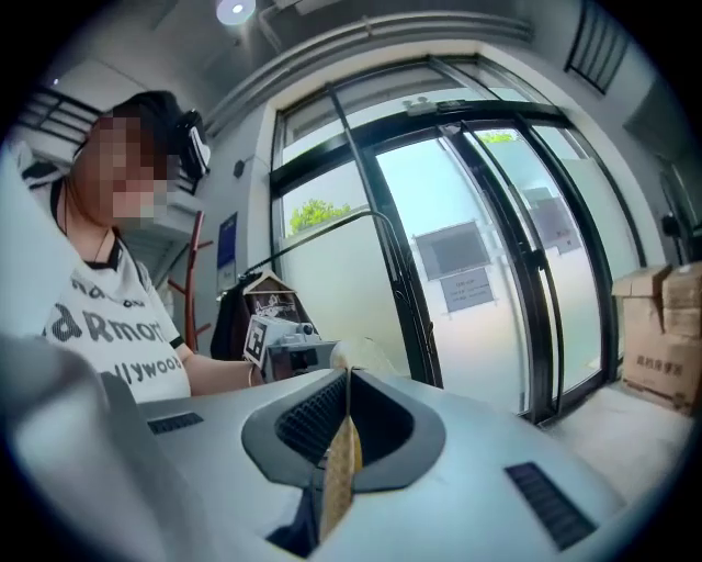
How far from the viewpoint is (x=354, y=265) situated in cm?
117.8

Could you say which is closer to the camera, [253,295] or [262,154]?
[253,295]

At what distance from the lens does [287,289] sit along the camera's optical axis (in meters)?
1.079

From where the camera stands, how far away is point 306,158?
4.470ft

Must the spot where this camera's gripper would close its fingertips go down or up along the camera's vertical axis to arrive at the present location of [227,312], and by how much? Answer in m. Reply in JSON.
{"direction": "down", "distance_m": 0.068}

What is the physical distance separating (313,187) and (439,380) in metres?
1.877

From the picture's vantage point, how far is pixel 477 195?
897 mm

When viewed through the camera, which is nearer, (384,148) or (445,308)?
(445,308)

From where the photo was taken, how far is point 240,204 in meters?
1.248

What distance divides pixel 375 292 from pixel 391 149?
1.221 meters

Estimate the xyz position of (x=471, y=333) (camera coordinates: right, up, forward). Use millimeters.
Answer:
(723, -279, 857)

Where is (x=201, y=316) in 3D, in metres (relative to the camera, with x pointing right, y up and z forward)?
(-1.545, -0.306, 1.355)

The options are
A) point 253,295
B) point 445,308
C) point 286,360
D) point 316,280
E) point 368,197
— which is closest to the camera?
point 286,360

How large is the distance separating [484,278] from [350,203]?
1116 mm

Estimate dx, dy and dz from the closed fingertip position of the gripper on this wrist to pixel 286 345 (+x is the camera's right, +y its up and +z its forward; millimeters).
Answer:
(-78, -24, 98)

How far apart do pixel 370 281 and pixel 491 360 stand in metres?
0.945

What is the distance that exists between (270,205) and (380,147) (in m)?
1.162

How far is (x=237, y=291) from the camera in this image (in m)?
0.738

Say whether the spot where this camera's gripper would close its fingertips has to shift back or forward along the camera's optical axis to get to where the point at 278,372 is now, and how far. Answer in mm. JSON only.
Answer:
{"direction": "forward", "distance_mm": 85}

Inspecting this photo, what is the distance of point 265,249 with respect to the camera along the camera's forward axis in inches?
51.69

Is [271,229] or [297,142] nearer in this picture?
[271,229]

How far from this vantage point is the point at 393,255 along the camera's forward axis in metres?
1.003

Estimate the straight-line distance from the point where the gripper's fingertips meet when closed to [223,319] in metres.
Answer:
0.824

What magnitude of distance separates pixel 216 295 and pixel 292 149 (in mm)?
1890

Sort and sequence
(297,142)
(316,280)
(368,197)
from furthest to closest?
(297,142) → (316,280) → (368,197)

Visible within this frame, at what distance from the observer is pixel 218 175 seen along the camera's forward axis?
162.1 cm

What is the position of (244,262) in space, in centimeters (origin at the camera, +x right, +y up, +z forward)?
(-80.8, 18.1, 112.1)
